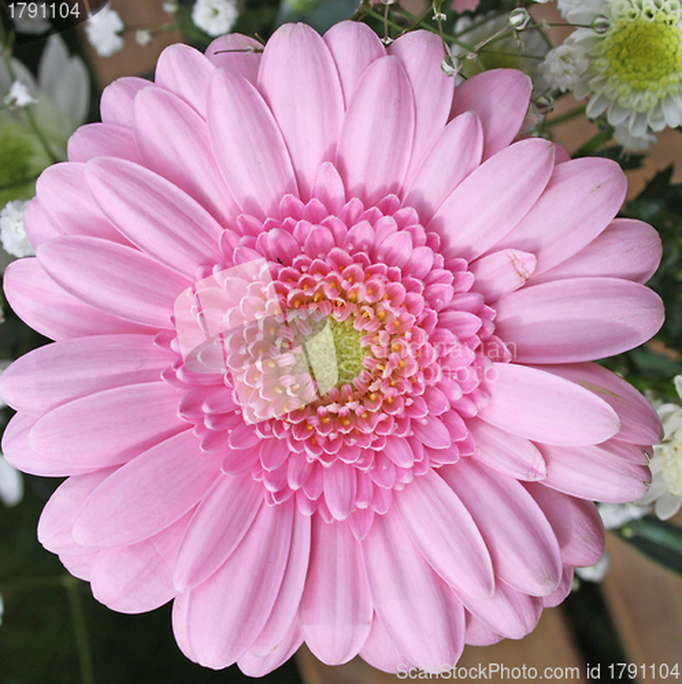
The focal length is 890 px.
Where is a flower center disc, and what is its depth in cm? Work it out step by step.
Location: (334, 353)
Opposite edges: (325, 394), (334, 319)
Size in the image = sqrt((334 - 325)**2 + (394 - 319)**2) = 76 px
Actual size ~ 1.2 cm
Distance = focal length * actual size / size in the image = 890 * 1.2 / 76 = 14.1 cm
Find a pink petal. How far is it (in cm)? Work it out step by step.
Location: (303, 97)
Opposite edges: (291, 23), (310, 197)
Size in the image = sqrt((310 - 291)**2 + (197 - 23)**2) = 175 px
Actual size ~ 2.5 cm
Distance = focal length * actual size / size in the image = 890 * 2.5 / 175 = 12.7 cm
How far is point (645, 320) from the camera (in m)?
0.13
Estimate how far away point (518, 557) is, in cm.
12.7
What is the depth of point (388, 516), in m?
0.14
